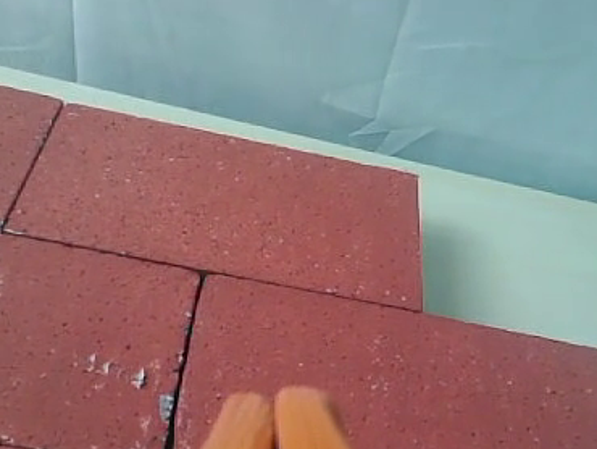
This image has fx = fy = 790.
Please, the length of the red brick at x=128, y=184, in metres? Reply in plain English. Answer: The longest visible dimension of the red brick at x=128, y=184 is 0.235 m.
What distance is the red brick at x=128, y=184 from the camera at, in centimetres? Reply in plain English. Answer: The distance between the lens and the red brick at x=128, y=184 is 47.7 cm.
